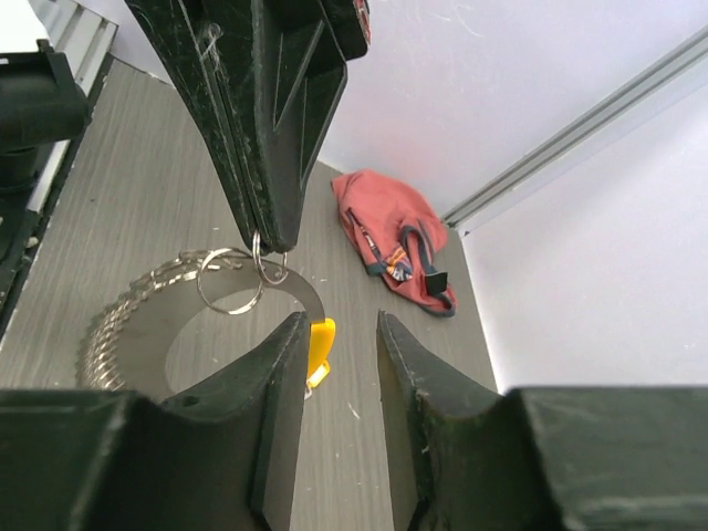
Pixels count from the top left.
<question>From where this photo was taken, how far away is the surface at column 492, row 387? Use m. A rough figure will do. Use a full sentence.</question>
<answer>Measured from the camera, the surface at column 492, row 387 is 0.76 m away.</answer>
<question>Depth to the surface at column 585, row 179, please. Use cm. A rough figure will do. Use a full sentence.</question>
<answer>The z-distance from the camera to the surface at column 585, row 179 is 77 cm.</answer>
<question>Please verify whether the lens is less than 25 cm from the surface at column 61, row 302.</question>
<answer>no</answer>
